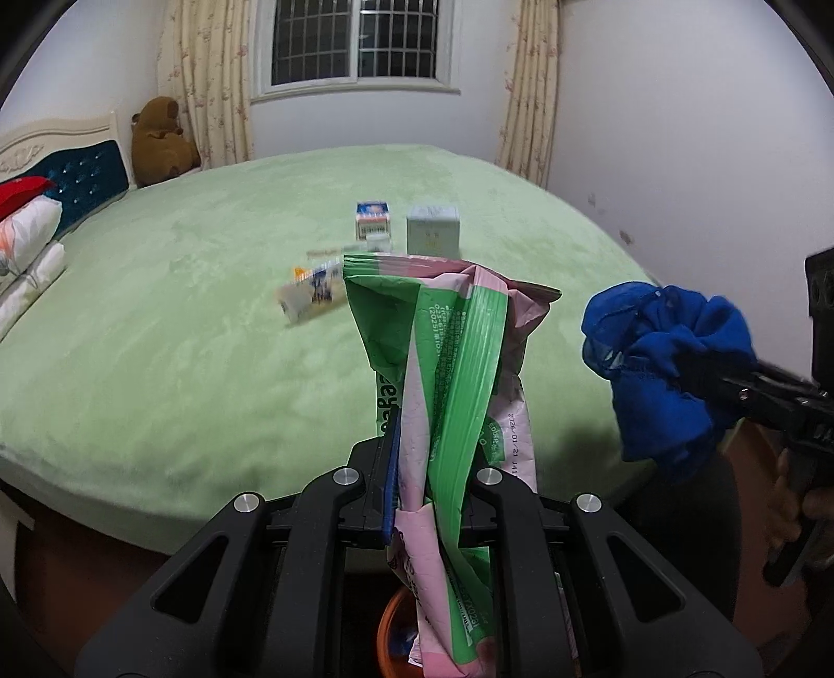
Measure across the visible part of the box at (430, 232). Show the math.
Real size ≈ 5.7 cm
Endpoints: (407, 232), (459, 232)
Apparent size = 459 − 407 = 52 px
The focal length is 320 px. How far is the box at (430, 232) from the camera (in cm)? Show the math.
Distance = focal length × real size ÷ apparent size = 320 × 5.7 ÷ 52 = 35.1 cm
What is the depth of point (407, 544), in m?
0.079
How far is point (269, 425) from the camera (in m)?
0.185
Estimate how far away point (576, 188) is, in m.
1.771
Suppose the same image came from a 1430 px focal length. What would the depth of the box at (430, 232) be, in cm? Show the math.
Distance = focal length × real size ÷ apparent size = 1430 × 5.7 ÷ 52 = 156.8 cm
